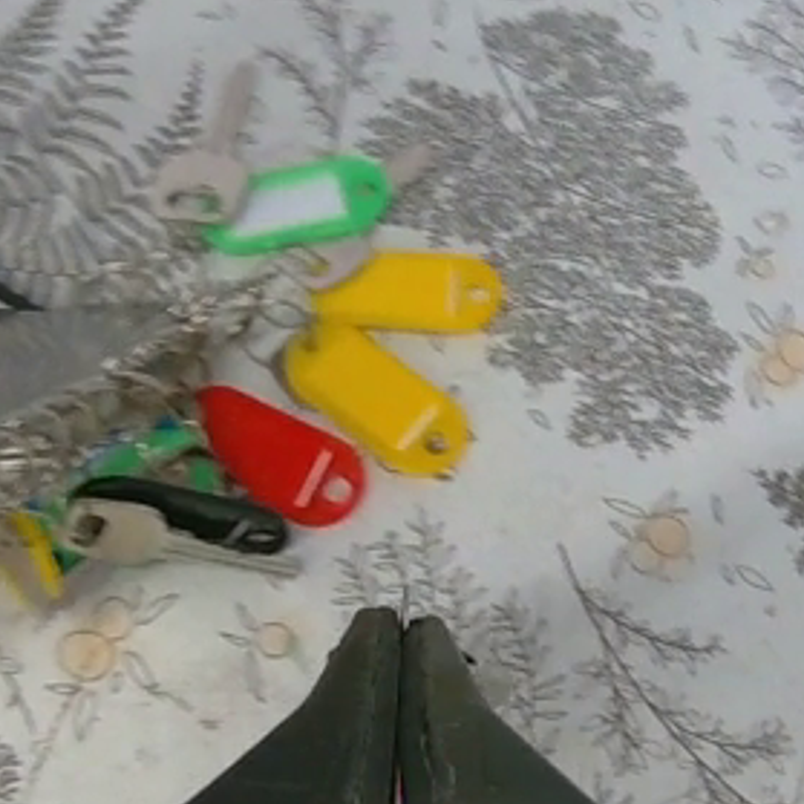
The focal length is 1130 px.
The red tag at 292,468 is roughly 0.8 inches across.
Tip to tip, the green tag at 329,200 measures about 1.6 inches.
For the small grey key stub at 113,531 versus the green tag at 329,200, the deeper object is the green tag.
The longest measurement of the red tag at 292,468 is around 1.5 inches.
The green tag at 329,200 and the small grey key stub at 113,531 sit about 4.3 inches from each other.
